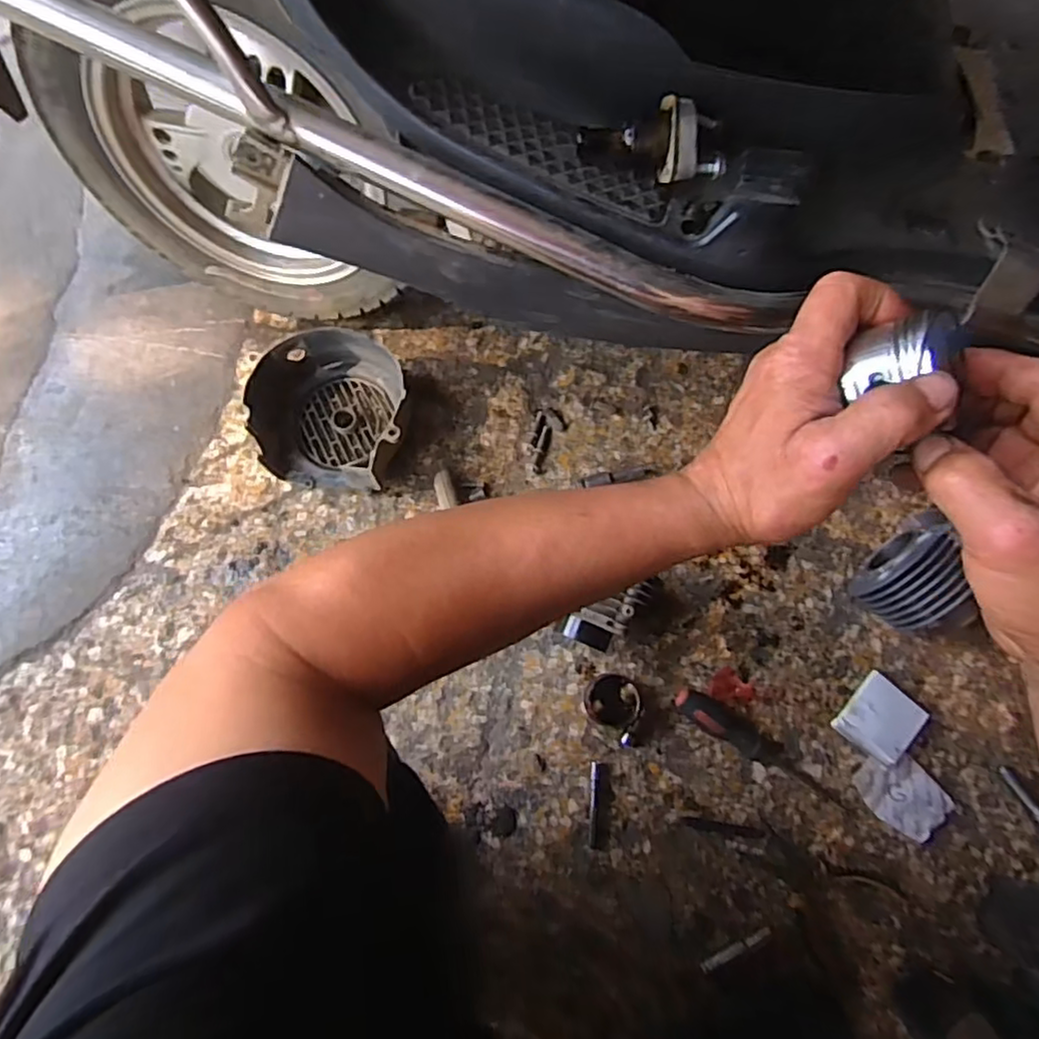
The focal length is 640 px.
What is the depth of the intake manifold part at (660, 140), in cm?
32.6
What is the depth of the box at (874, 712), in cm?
65.1
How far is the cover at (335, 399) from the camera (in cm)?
72.1
